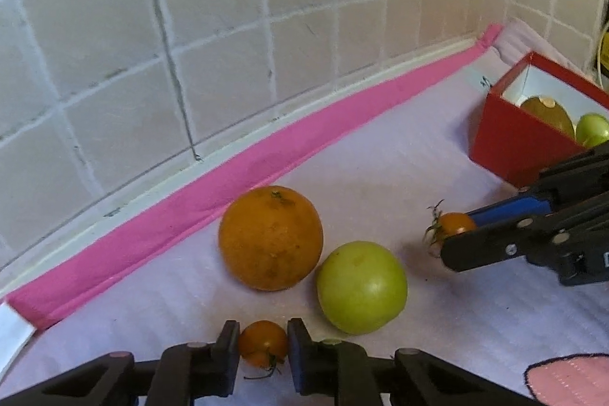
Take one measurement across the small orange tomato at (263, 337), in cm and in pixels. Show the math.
Actual size: about 2.0 cm
Edge pixels: (263, 320), (263, 369)
Apparent size = 369 - 320 = 49 px
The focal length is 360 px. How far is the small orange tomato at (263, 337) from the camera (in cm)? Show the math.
Depth = focal length * actual size / apparent size = 360 * 2.0 / 49 = 14.7 cm
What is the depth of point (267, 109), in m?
0.27
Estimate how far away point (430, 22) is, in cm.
34.0
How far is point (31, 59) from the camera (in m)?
0.14
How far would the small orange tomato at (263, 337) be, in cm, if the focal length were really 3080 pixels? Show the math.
Depth = focal length * actual size / apparent size = 3080 * 2.0 / 49 = 125.7 cm
